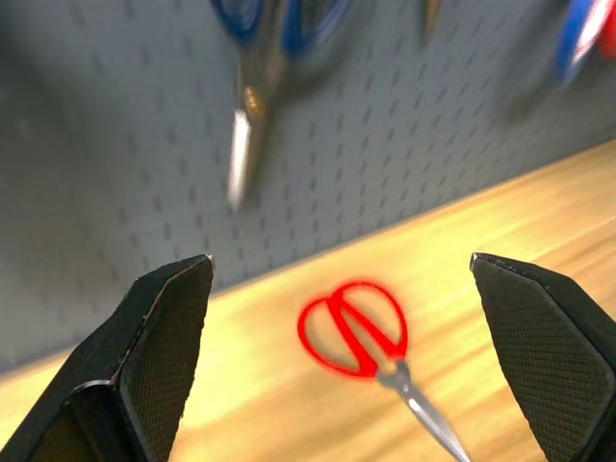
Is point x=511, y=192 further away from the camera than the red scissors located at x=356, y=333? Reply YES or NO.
YES
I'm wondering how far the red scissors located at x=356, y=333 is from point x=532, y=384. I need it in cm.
Approximately 22.3 centimeters.
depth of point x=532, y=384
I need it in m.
The depth is 0.078 meters.
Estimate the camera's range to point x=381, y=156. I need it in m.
It's 0.350 meters away.
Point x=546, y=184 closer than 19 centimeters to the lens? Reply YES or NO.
NO
